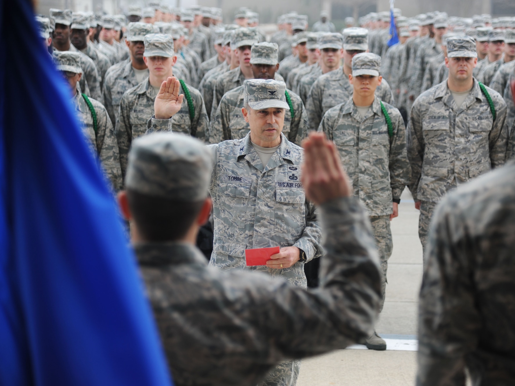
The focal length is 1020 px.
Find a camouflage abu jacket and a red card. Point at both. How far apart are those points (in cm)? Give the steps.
Camouflage abu jacket: at (260, 207), depth: about 438.2 cm
Red card: at (260, 255), depth: about 427.8 cm
Offset across the image: about 20.3 cm
Depth offset = 438.2 - 427.8 = 10.4 cm
Straight-line distance = sqrt(offset across the image^2 + depth offset^2) = sqrt(20.3^2 + 10.4^2) = 22.8 cm
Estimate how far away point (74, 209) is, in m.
2.72
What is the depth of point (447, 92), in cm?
579.3
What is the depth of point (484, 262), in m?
2.98
